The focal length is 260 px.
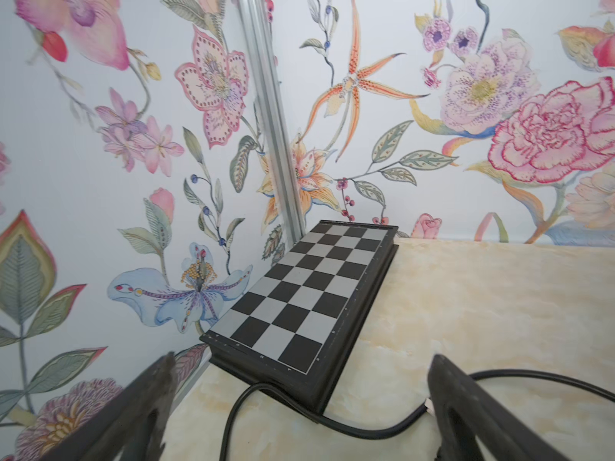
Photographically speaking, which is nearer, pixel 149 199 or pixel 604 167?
pixel 149 199

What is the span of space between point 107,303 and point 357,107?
44.4 cm

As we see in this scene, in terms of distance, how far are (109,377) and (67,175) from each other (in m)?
0.20

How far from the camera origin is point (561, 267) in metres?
0.36

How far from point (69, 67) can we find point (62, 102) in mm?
33

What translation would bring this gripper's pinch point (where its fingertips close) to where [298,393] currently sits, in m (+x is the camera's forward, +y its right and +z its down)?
(0.139, -0.007, 0.088)

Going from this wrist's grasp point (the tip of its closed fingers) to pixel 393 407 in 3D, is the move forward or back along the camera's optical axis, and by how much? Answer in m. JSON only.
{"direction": "forward", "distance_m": 0.145}

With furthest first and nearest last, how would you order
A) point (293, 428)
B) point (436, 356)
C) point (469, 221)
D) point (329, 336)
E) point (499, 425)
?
point (469, 221) → point (329, 336) → point (293, 428) → point (436, 356) → point (499, 425)

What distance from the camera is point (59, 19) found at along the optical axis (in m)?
0.23

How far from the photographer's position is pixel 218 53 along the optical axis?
0.39 meters

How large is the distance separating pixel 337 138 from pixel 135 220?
35.5 centimetres

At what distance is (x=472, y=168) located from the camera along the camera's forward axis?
42.7 centimetres

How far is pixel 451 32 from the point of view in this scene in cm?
36.1

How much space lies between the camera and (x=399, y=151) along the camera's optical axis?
0.46 meters

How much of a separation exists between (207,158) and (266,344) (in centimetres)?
26.0

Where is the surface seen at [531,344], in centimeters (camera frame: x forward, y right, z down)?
(27.3, 23.2, 11.0)

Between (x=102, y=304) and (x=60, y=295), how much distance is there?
0.04 metres

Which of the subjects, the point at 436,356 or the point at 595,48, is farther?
the point at 595,48

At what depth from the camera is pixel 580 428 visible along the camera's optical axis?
0.21 m

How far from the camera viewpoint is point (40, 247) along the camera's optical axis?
0.731 feet

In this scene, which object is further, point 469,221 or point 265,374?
point 469,221

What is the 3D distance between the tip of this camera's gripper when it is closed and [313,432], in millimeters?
182

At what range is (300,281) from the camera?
14.48 inches

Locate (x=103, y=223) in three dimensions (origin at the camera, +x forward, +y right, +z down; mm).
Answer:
(266, -212, -7)

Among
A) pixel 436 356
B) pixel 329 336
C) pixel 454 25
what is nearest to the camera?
pixel 436 356

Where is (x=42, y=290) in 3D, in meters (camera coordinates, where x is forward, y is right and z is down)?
(0.226, -0.234, 0.050)

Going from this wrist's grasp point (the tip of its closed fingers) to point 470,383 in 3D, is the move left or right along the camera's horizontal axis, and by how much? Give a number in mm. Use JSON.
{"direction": "right", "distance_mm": 51}
